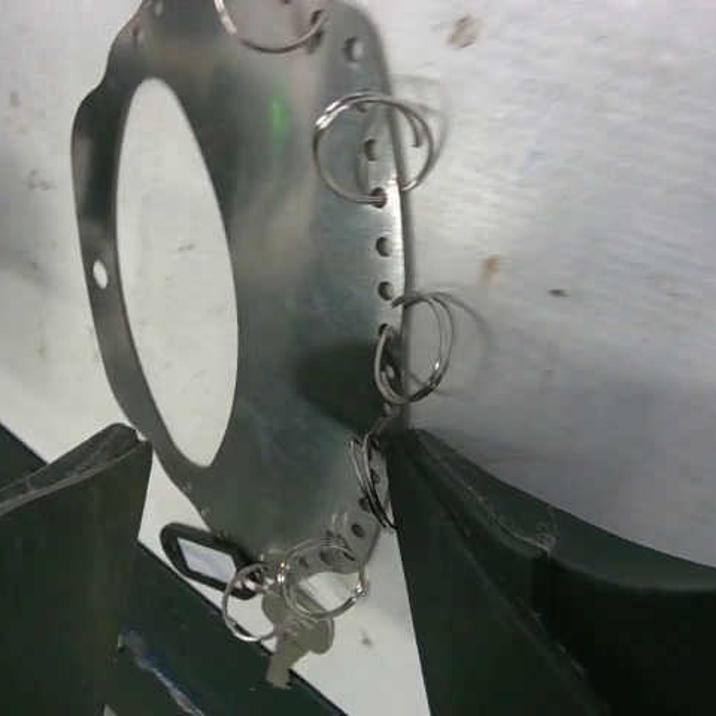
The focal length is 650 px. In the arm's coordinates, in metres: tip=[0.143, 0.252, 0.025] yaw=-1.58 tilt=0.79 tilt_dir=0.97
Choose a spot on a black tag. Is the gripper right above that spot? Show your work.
Black tag: pixel (202, 560)
Where the gripper would land: (320, 401)
Offset right in the image ≈ -0.047 m
Offset up in the image ≈ -0.081 m
Image right, in the arm's axes = (cos(yaw), sin(yaw)) = (cos(-1.58), sin(-1.58)) = (-0.009, -1.000)
Image up, in the arm's axes = (-sin(yaw), cos(yaw)) = (1.000, -0.009)
Move = offset right · image right + offset up · image up = -0.047 · (-0.009, -1.000) + (-0.081) · (1.000, -0.009) = (-0.081, 0.048) m
Goal = tip + move = (0.143, 0.252) + (-0.081, 0.048) = (0.062, 0.300) m
Length of the move = √((-0.081)² + 0.048²) = 0.094 m
Lined up (within 0.02 m)? 0.094 ≥ 0.02, so no
